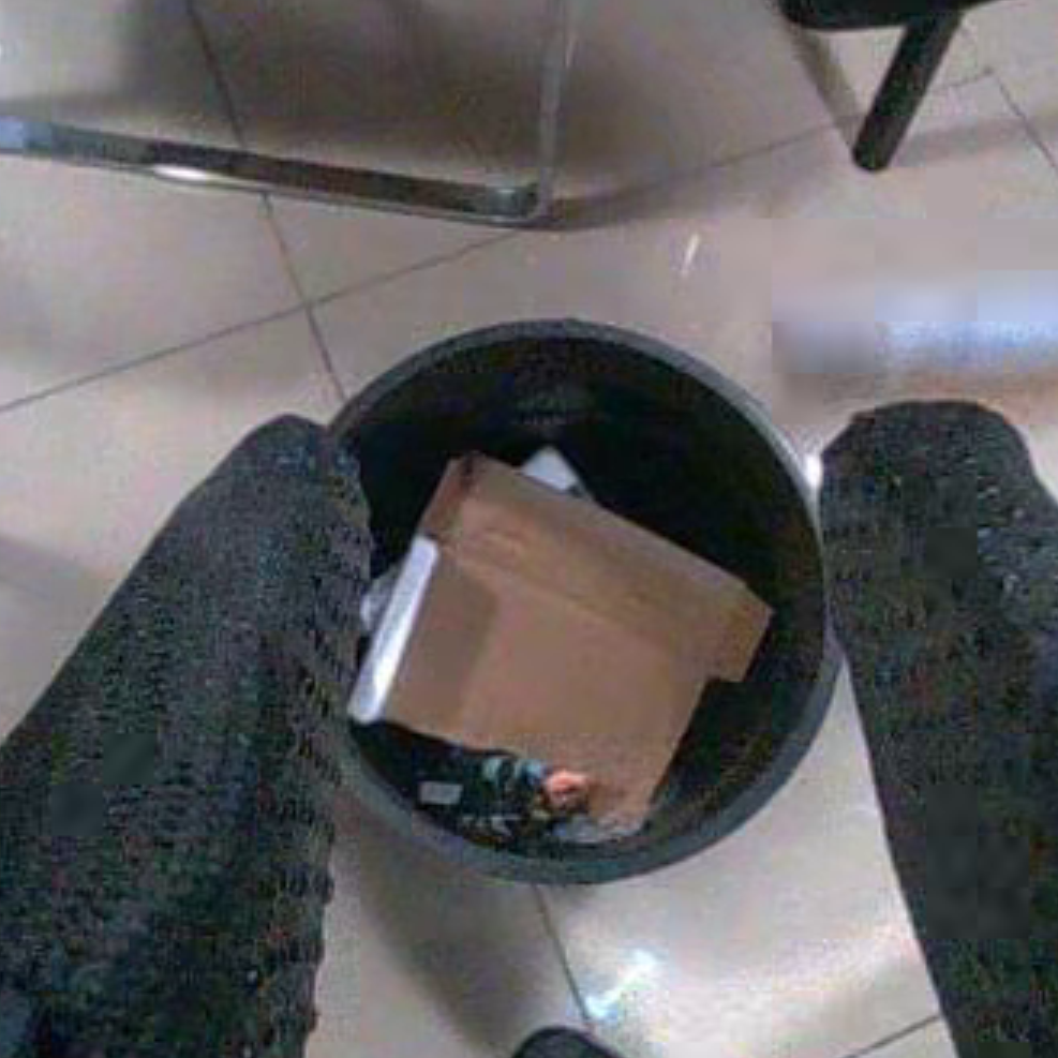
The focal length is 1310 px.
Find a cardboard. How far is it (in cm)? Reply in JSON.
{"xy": [574, 631], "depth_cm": 69.0}
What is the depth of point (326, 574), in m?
0.09
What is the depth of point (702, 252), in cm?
92.1
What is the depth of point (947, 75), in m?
0.98
